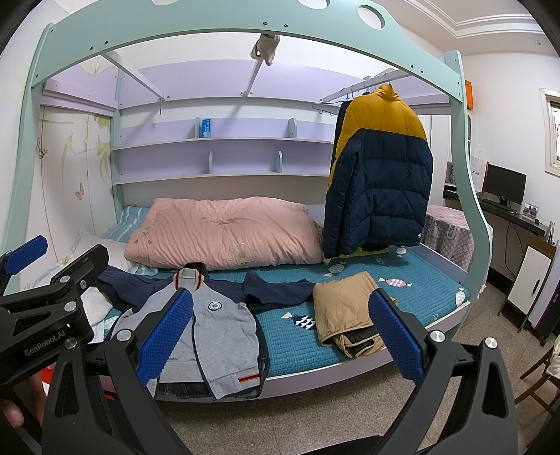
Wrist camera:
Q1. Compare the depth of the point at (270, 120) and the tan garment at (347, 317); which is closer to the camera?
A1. It looks like the tan garment at (347, 317) is nearer.

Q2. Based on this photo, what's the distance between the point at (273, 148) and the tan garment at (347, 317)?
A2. Estimated: 119 cm.

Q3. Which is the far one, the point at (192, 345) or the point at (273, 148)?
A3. The point at (273, 148) sits farther back.

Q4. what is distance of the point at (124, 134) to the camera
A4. Depth: 117 cm.

